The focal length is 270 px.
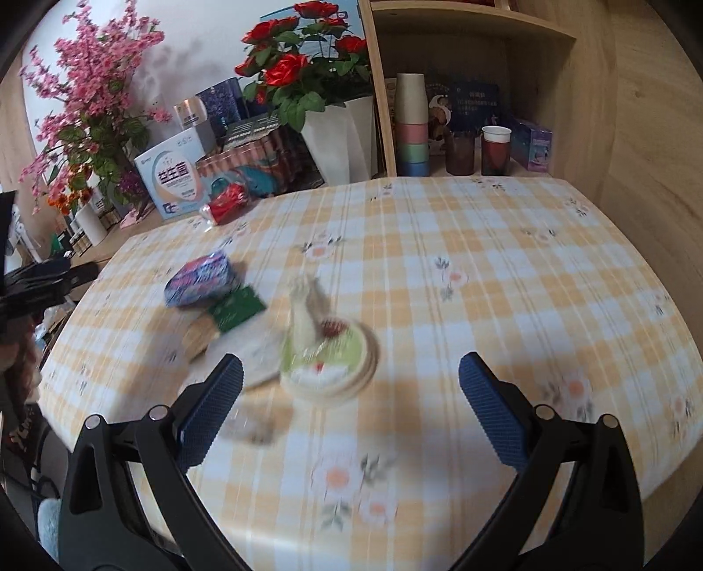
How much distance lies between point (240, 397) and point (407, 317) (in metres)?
0.18

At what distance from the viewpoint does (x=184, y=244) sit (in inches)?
18.26

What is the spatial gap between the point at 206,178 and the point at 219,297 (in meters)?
0.39

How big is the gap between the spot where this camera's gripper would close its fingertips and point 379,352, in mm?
111

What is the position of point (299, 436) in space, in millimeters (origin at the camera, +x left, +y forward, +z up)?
(42, 187, -123)

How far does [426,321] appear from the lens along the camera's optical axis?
249 mm

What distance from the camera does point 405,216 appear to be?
15.22 inches

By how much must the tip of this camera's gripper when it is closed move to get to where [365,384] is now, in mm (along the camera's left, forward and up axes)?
(-10, 84, -49)

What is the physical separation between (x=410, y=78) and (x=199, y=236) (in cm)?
50.6

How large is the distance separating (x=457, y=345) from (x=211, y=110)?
80.3 centimetres

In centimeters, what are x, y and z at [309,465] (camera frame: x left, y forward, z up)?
(3.3, 16.8, -13.9)

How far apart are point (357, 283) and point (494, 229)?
0.683 feet

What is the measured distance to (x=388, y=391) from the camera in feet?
0.68

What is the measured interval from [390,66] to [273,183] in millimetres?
479

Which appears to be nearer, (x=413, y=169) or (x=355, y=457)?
(x=355, y=457)

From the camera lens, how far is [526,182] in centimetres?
43.1

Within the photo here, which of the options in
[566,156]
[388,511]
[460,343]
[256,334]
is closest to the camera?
[388,511]

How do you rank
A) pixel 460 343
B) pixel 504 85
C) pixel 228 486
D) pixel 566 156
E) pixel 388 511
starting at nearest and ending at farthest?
pixel 388 511 < pixel 228 486 < pixel 460 343 < pixel 566 156 < pixel 504 85

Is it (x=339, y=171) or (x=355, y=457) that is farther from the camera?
(x=339, y=171)

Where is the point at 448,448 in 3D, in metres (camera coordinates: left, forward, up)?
(-0.070, 0.161, -0.122)

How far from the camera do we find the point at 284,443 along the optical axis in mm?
184

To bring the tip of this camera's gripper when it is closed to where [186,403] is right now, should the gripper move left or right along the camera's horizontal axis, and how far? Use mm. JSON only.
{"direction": "left", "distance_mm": 55}

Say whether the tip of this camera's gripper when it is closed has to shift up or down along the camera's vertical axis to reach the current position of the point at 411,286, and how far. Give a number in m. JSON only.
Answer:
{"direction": "up", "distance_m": 0.032}

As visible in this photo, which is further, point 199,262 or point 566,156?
point 566,156

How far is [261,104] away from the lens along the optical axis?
2.010 feet

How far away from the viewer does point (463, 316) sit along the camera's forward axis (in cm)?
24.6

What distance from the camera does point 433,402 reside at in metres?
0.19
